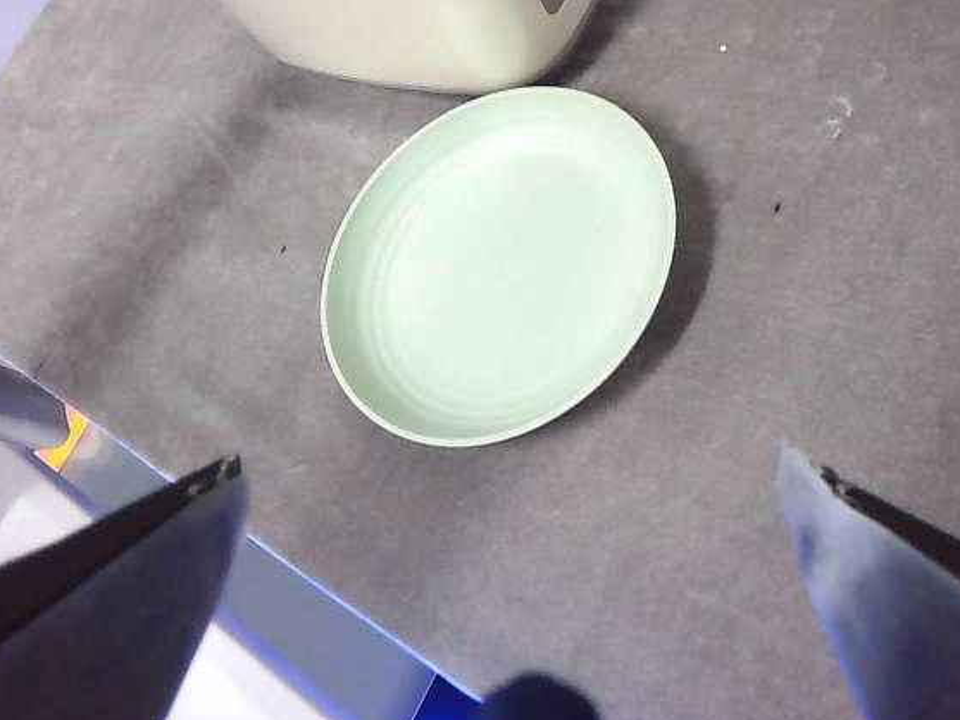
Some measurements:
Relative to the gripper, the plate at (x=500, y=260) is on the left.
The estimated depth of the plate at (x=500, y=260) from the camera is forty-one centimetres.
